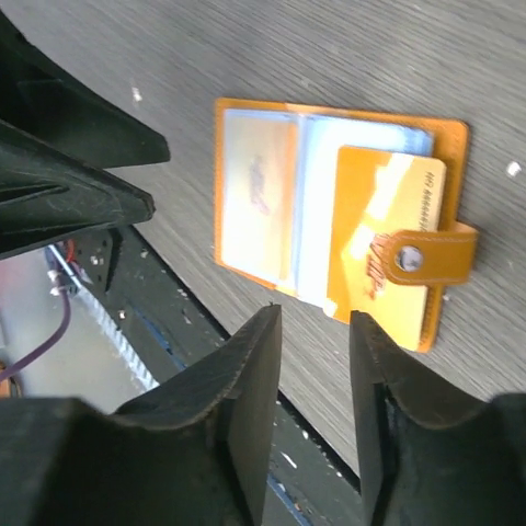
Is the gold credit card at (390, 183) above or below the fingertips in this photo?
Above.
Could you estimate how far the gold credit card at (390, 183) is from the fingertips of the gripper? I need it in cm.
8.2 centimeters.
